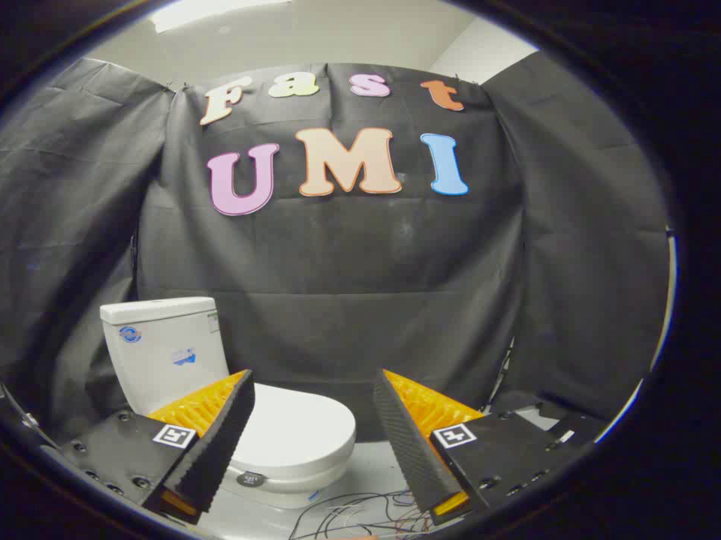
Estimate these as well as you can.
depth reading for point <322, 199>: 78 centimeters
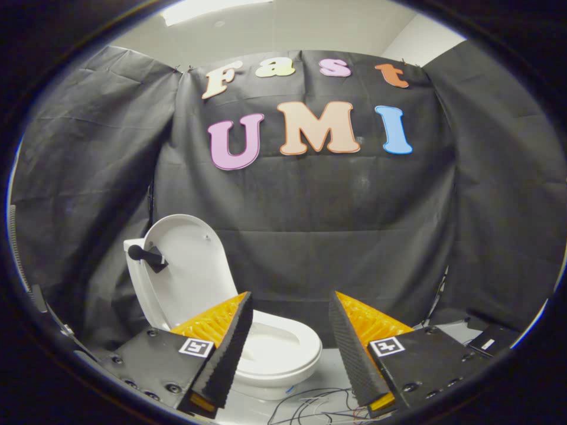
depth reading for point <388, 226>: 77 centimeters
